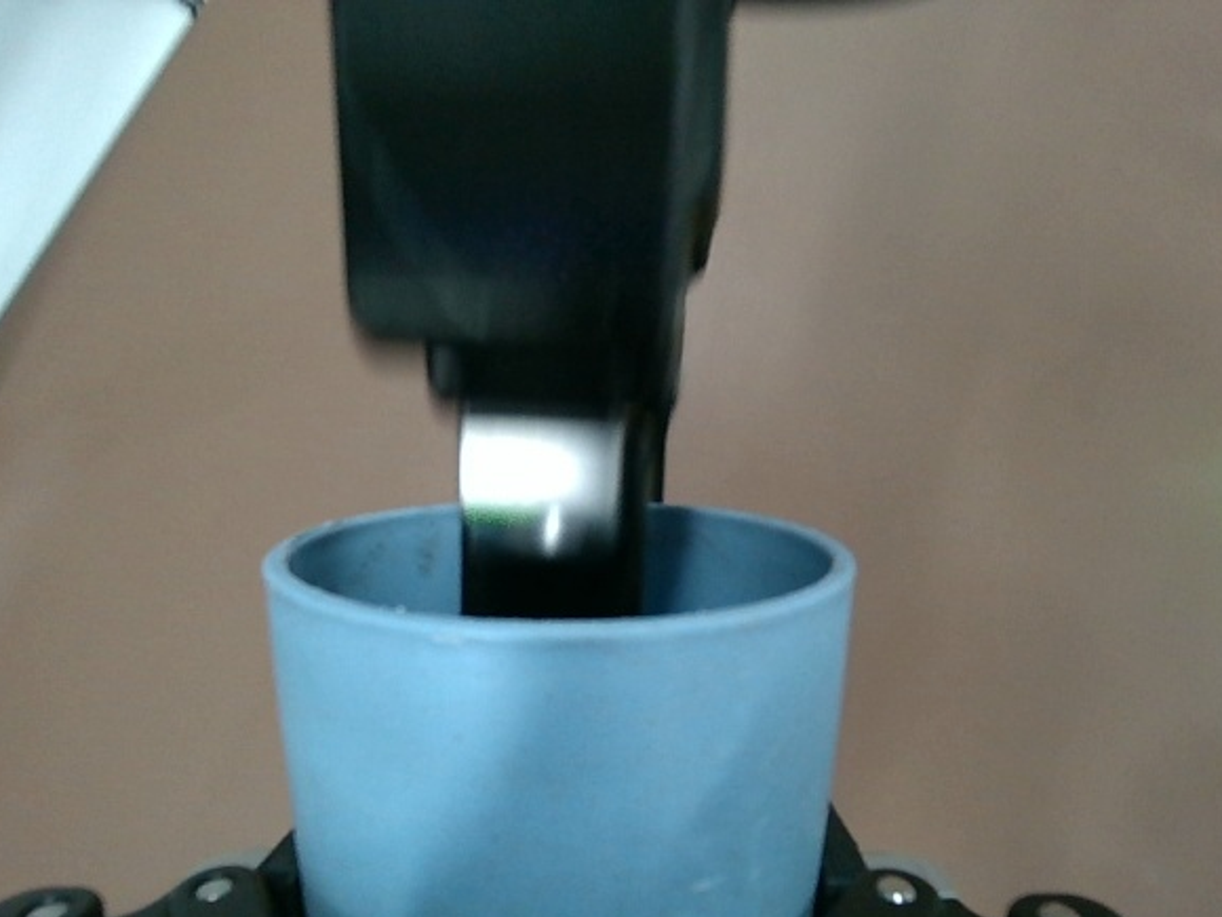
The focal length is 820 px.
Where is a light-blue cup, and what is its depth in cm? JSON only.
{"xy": [557, 816], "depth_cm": 8.4}
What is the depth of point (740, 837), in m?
0.093
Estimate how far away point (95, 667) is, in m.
0.550
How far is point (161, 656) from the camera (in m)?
0.552
